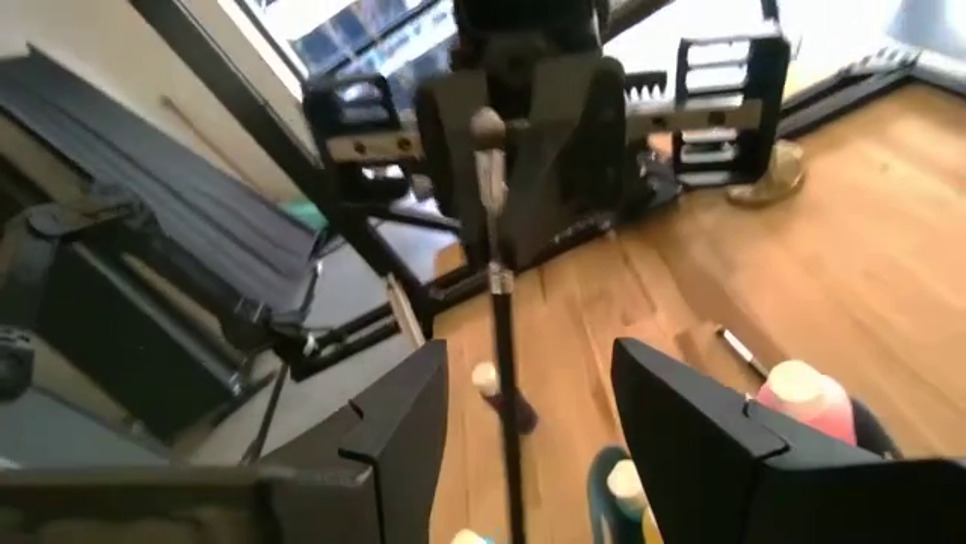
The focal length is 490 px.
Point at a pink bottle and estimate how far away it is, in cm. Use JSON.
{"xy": [800, 392], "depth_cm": 26.9}
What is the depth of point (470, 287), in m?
0.767
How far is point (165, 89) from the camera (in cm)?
312.0
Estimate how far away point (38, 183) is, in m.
2.184
